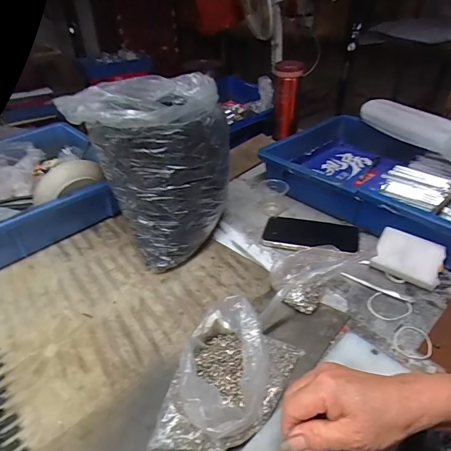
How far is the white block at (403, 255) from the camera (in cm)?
46.7
